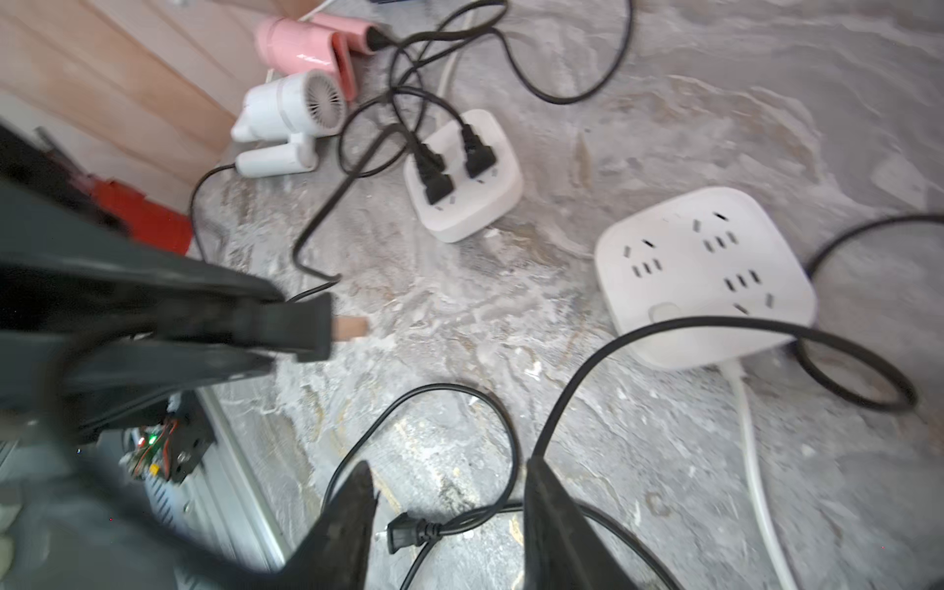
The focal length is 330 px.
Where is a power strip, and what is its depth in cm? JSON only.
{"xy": [483, 197], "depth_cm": 27.6}
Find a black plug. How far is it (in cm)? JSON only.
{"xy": [411, 531], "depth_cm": 24.4}
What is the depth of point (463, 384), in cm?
27.6
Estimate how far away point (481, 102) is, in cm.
34.0
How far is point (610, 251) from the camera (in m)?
0.226
